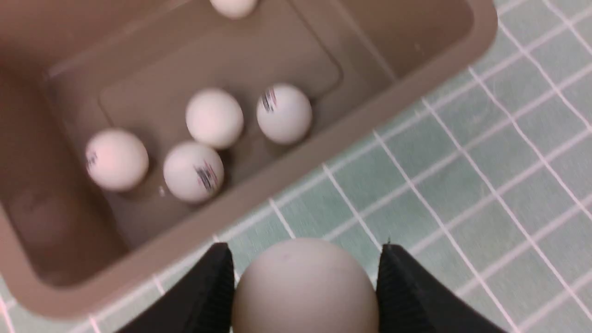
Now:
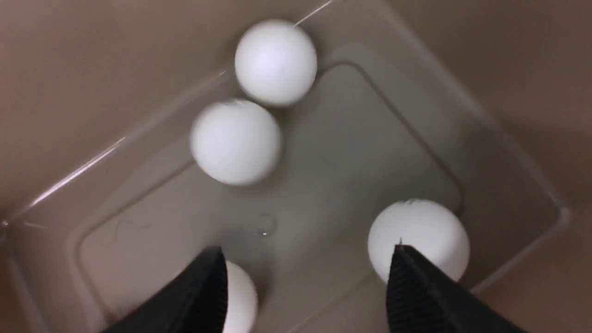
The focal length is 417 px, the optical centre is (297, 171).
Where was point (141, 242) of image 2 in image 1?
[140, 92]
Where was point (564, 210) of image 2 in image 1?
[396, 79]
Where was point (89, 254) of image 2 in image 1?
[106, 98]
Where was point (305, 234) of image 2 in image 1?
[245, 90]
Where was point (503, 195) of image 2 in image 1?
[363, 71]
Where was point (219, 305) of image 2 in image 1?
on the gripper
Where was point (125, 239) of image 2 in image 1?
[130, 90]
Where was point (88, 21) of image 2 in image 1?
out of view
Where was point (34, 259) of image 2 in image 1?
[68, 101]
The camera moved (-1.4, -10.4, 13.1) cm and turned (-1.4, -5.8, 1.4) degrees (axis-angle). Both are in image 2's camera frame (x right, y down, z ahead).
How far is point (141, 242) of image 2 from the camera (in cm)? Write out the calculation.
Match in image 1: (140, 92)
Lens distortion: small
With the camera's turn undone = (140, 92) rotated by (1.4, 5.8, -1.4) degrees = (184, 87)
Shift in y = 87 - 242 = -155 px
Pixels from centre = 87 - 171 = -84 px
Depth = (focal length * move down - pixels from centre * move ahead) / shift = (417 * (-10.4) - (-84) * 13.1) / (-155) = (-4336.8 - (-1100.4)) / (-155) = -3236.4 / (-155) = 20.9 cm
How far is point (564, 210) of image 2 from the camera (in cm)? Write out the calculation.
Match in image 1: (396, 79)
Lens distortion: small
With the camera's turn undone = (396, 79) rotated by (1.4, 5.8, -1.4) degrees = (440, 62)
Shift in y = 62 - 210 = -148 px
Pixels from centre = 62 - 171 = -109 px
Depth = (focal length * move down - pixels from centre * move ahead) / shift = (417 * (-10.4) - (-109) * 13.1) / (-148) = (-4336.8 - (-1427.9)) / (-148) = -2908.9 / (-148) = 19.7 cm
